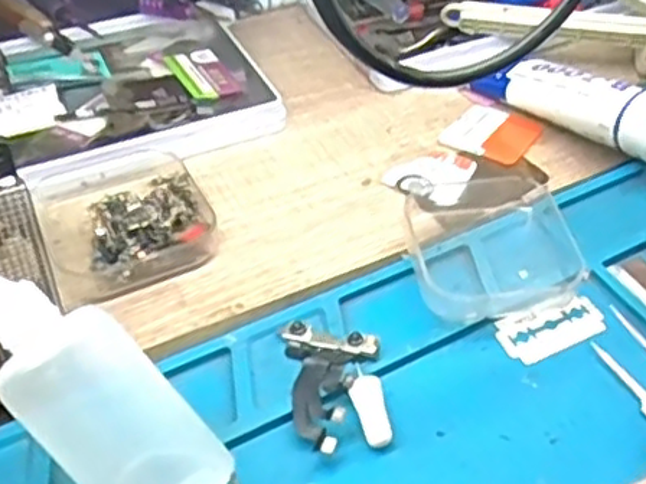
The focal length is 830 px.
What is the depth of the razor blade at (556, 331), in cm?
31.2
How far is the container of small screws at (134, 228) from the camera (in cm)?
32.9
